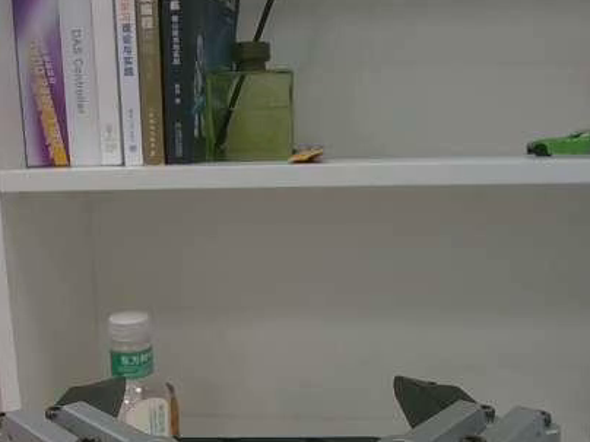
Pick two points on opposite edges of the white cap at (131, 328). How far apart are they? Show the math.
Physical size ~ 3.8 cm
Edges: (108, 328), (149, 328)
Size in pixels = 149 - 108 = 41 px
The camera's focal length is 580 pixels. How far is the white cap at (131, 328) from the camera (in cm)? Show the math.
Depth = focal length * physical size / size in pixels = 580 * 3.8 / 41 = 53.8 cm
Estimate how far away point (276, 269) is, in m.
0.729
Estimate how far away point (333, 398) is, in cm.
75.7
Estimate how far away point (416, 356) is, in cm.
73.7
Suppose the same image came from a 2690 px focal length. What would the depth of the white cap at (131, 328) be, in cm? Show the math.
Depth = focal length * physical size / size in pixels = 2690 * 3.8 / 41 = 249.3 cm
